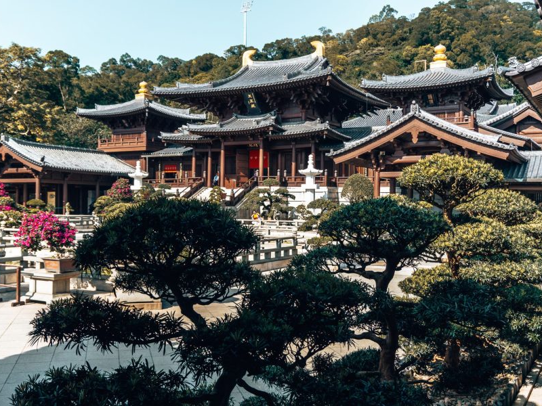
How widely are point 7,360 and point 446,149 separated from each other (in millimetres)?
18987

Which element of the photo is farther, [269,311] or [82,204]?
[82,204]

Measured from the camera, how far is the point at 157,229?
3.75m

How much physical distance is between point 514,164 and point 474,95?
1019 centimetres

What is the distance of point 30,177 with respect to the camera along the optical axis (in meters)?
34.1

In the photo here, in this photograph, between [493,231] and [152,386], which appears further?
[493,231]

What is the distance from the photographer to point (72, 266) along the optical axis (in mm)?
11191

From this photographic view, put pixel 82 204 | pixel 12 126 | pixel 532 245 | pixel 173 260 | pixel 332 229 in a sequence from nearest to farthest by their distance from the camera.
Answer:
pixel 173 260 → pixel 332 229 → pixel 532 245 → pixel 82 204 → pixel 12 126

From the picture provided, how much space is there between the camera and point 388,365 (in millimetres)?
5684

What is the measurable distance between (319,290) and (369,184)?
1962cm

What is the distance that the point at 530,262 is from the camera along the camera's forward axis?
7.56 m

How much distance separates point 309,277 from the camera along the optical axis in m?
3.88

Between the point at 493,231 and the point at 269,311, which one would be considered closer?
the point at 269,311

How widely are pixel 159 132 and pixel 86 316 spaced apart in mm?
41720

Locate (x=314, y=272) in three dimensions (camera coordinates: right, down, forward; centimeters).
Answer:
(48, 77, 475)

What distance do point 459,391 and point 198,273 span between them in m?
5.16

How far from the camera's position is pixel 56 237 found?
1076 cm

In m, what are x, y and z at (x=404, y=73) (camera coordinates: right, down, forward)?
(22.09, -21.55, 71.71)

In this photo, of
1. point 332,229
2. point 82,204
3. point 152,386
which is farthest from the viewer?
point 82,204

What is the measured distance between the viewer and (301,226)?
63.3ft

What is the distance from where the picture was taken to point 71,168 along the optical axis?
109ft

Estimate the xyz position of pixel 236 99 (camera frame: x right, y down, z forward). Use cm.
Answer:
(-288, -852, 3536)

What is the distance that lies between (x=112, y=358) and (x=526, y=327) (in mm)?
6958
